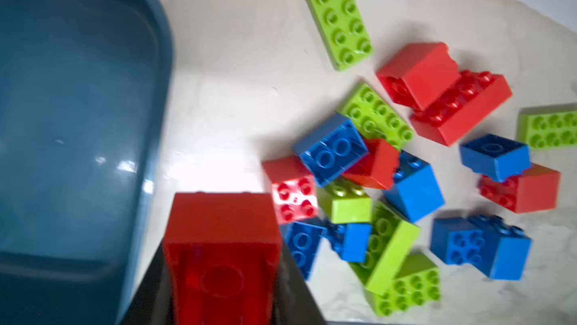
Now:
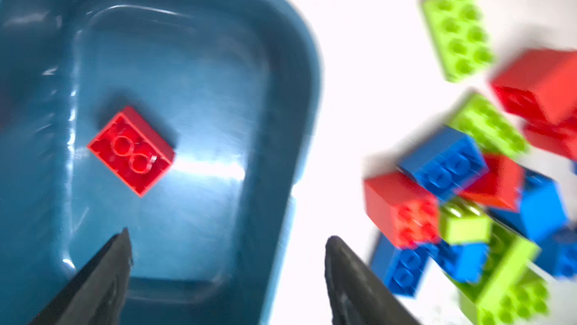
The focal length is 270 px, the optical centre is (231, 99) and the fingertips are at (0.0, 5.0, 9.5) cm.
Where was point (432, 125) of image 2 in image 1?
[325, 112]
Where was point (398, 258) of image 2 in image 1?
[289, 238]
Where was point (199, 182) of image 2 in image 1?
[97, 164]
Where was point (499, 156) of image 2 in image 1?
[378, 139]
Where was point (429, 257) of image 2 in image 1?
[322, 238]
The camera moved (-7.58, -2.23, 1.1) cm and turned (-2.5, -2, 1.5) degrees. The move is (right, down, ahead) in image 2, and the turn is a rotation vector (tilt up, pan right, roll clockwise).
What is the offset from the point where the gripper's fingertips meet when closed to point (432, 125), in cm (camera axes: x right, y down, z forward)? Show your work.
In image 1: (325, 112)
Lens distortion: small
With the camera's turn undone = (325, 112) rotated by (2.5, 2, -1.5) degrees = (336, 98)
Shift in x = 336 - 432 = -96 px
Pixels from centre = 336 - 231 = 105 px
Depth = (focal length · move right - pixels from centre · move ahead) / shift = (270 · (-7.58) - 105 · 1.1) / (-96) = (-2046.6 - 115.5) / (-96) = -2162.1 / (-96) = 22.5 cm
Right of the camera = (x - centre x) · depth / focal length = (432 - 231) · 22.5 / 270 = 16.8 cm
Down from the camera = (y - centre y) · depth / focal length = (125 - 99) · 22.5 / 270 = 2.2 cm
From the fingertips = (right, down, depth) - fingertips = (16.8, 2.2, 22.5) - (0.0, 5.0, 9.5) = (16.8, -2.8, 13.0) cm
Between the fingers? no
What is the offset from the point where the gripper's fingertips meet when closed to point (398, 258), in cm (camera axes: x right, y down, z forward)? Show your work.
In image 1: (289, 238)
Lens distortion: small
With the camera's turn undone = (289, 238) rotated by (2.5, 2, -1.5) degrees = (301, 223)
Shift in x = 301 - 398 = -97 px
Pixels from centre = 301 - 231 = 70 px
Depth = (focal length · move right - pixels from centre · move ahead) / shift = (270 · (-7.58) - 70 · 1.1) / (-97) = (-2046.6 - 77) / (-97) = -2123.6 / (-97) = 21.9 cm
Right of the camera ≈ 13.6 cm
Down from the camera ≈ 12.1 cm
From the fingertips = (right, down, depth) - fingertips = (13.6, 12.1, 21.9) - (0.0, 5.0, 9.5) = (13.6, 7.1, 12.4) cm
Between the fingers? no
